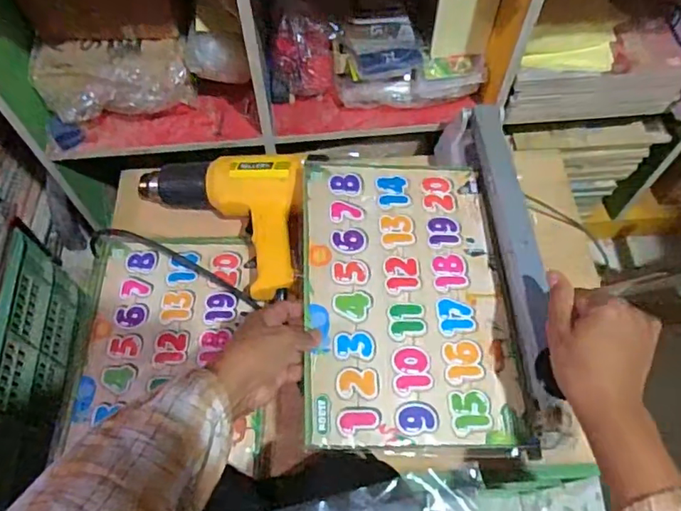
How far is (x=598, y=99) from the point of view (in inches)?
26.70

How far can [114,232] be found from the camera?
2.178 ft

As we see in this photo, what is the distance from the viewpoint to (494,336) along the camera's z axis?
1.736ft

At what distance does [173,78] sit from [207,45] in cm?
7.2

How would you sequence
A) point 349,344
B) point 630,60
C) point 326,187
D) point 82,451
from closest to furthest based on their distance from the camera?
1. point 82,451
2. point 349,344
3. point 326,187
4. point 630,60

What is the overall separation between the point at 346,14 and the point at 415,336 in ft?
1.430

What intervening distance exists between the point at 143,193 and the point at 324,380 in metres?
0.391

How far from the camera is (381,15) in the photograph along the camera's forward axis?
702 mm

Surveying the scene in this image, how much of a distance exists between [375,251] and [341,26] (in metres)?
0.318

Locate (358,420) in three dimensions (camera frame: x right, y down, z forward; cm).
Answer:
(1.6, 14.7, 47.5)

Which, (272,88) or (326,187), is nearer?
(326,187)

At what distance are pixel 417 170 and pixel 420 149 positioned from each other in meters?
0.164

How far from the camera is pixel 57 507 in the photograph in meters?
0.293

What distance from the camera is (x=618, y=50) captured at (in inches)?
25.91

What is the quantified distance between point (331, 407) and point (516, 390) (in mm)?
175

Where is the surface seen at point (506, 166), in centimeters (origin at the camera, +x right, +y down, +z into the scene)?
(17.7, -9.5, 57.9)

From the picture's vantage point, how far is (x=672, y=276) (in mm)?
824

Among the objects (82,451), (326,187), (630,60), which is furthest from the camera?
(630,60)

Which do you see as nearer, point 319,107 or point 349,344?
point 349,344

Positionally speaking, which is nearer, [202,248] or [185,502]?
[185,502]

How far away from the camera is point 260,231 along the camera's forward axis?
61.8 centimetres

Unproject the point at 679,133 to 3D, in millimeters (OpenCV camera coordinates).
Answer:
(479, -173, 774)

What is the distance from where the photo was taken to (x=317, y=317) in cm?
51.6
